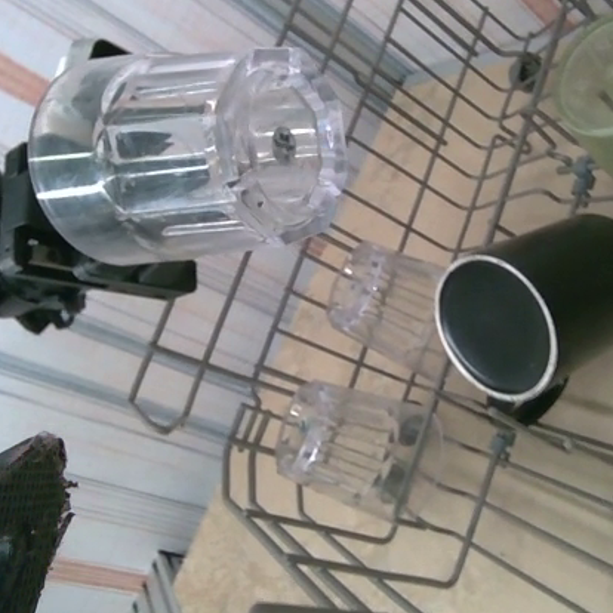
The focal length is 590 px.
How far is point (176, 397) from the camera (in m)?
0.774
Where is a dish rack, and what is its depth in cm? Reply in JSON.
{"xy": [520, 504], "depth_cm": 38.0}
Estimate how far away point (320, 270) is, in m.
0.748
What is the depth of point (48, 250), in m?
0.276
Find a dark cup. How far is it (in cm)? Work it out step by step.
Location: (529, 307)
Opposite edges: (521, 235), (575, 368)
Span in pixels = sqrt((575 - 521)^2 + (368 - 235)^2) = 144 px
Physical span ≈ 7.4 cm
Depth = focal length * physical span / span in pixels = 590 * 7.4 / 144 = 30.3 cm
